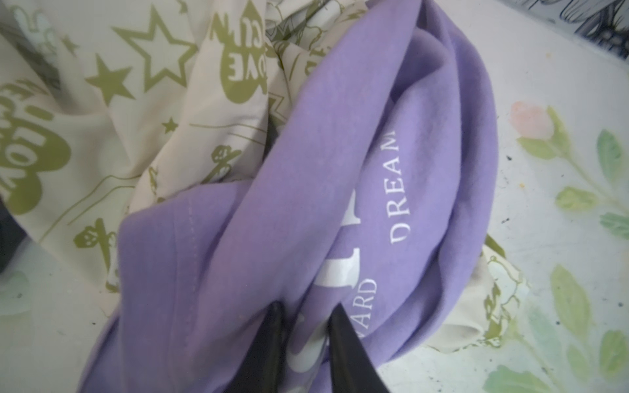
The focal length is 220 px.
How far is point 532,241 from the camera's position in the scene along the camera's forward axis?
0.20 metres

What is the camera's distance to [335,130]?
0.08 meters

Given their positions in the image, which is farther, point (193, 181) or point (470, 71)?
point (470, 71)

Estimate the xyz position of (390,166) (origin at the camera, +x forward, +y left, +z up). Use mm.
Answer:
(89, -34, 9)

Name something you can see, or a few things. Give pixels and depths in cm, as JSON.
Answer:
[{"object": "cream cloth", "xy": [102, 112], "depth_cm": 8.4}]

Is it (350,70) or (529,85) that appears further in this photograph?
(529,85)

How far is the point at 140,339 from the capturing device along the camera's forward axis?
76 millimetres

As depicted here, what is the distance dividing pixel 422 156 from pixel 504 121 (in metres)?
0.21

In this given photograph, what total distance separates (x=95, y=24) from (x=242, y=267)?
91mm

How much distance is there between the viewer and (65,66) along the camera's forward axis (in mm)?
85

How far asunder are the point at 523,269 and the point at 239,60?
0.874 feet

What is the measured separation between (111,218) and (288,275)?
8.3 centimetres

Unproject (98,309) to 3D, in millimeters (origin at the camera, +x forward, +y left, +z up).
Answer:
(180, 170, -92)

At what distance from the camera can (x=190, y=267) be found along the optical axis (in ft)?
0.26

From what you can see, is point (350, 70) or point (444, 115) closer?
point (350, 70)

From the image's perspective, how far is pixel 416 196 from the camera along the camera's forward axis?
0.09 meters

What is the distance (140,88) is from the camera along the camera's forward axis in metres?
0.08

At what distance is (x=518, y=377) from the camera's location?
0.577 feet
